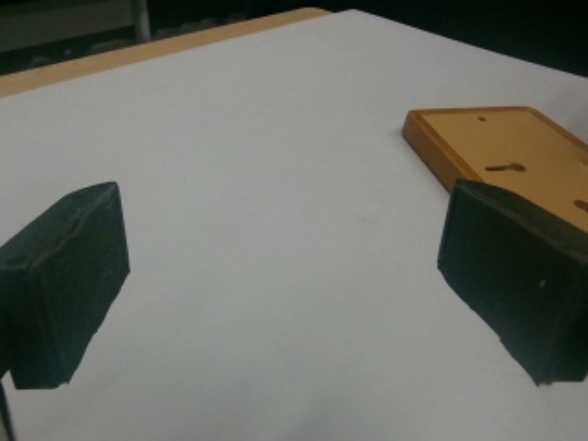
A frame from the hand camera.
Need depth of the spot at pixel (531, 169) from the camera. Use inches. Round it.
Around 12 inches
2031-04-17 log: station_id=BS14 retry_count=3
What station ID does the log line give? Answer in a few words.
BS14
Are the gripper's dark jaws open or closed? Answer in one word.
Open
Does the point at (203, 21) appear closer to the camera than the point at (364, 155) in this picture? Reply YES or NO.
NO
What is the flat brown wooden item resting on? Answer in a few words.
A white tabletop surface
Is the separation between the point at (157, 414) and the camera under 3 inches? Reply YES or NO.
NO
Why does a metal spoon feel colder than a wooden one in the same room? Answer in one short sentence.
Metal conducts heat away from your hand faster than wood does.
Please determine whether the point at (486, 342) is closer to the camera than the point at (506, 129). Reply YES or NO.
YES
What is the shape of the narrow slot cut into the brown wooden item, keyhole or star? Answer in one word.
Keyhole
